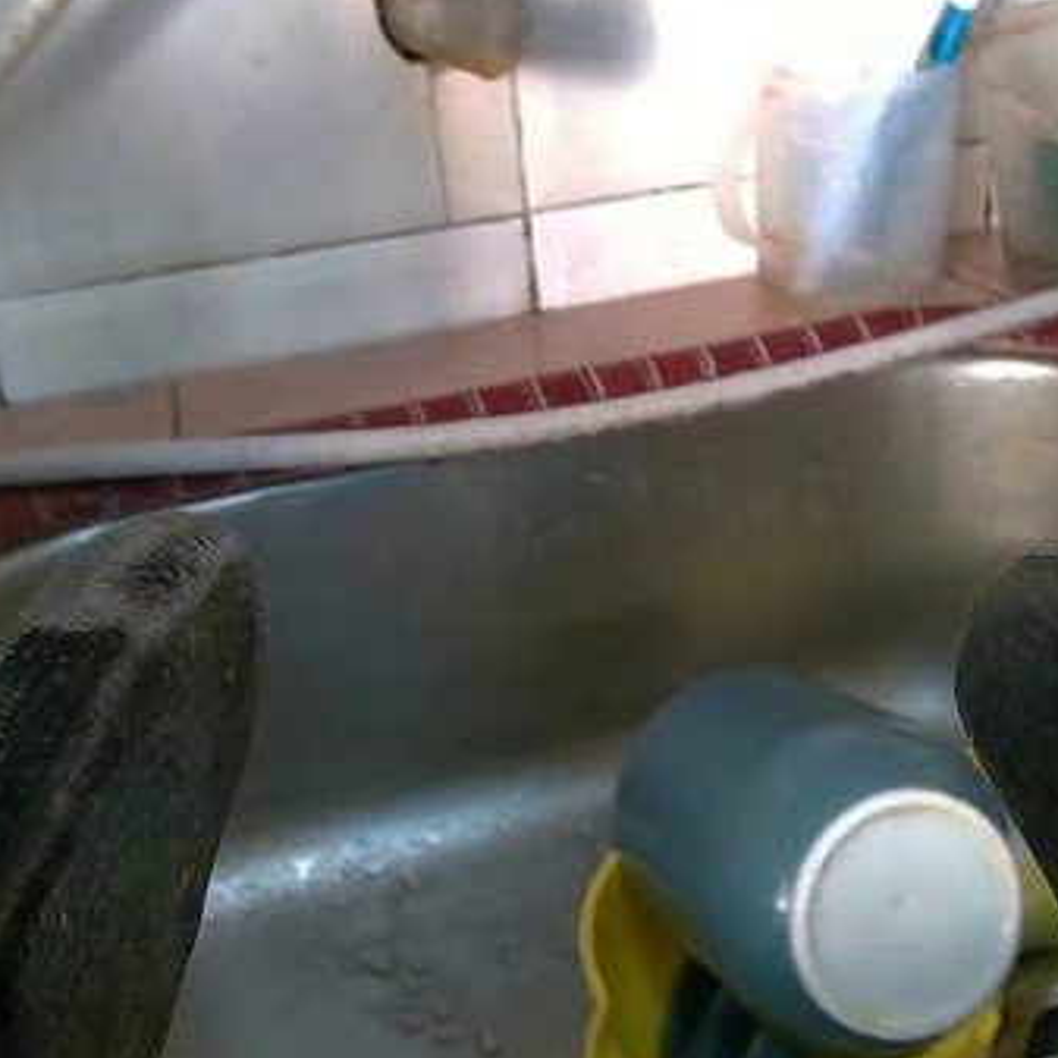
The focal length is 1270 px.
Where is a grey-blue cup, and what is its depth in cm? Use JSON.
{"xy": [817, 846], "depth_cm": 26.7}
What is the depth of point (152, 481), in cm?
36.5
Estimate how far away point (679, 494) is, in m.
0.398
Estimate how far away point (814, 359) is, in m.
0.394
